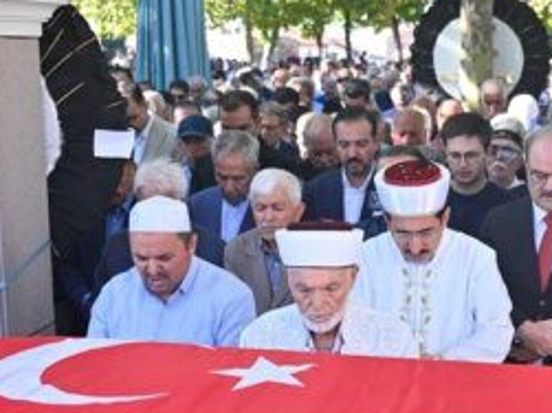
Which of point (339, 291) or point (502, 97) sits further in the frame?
point (502, 97)

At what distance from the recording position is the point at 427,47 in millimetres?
11682

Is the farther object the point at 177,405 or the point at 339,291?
the point at 339,291

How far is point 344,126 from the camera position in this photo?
6362mm

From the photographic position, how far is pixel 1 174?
4428 mm

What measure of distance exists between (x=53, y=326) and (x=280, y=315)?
1.56 m

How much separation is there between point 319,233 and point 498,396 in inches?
32.4

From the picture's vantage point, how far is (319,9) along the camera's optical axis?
90.3 ft

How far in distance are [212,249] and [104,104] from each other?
0.88 m

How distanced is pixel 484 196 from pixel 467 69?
6.35 meters

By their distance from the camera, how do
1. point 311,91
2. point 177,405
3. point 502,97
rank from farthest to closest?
point 311,91 → point 502,97 → point 177,405

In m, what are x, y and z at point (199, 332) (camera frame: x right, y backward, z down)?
(-0.26, -4.18, 0.44)

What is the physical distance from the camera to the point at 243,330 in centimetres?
403

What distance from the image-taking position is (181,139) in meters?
8.10

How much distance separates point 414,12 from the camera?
28.2 m

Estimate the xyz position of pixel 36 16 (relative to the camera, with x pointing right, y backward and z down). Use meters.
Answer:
(-0.88, -4.65, -0.70)

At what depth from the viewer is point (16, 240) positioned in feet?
15.0

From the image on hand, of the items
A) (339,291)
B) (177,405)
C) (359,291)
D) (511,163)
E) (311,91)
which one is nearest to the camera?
(177,405)

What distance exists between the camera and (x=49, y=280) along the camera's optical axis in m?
4.89

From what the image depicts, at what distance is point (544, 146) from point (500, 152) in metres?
2.04

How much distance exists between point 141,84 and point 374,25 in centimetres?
1836

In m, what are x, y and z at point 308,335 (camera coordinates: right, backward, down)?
(0.10, -3.60, 0.39)

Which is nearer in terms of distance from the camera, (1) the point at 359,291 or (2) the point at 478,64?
(1) the point at 359,291
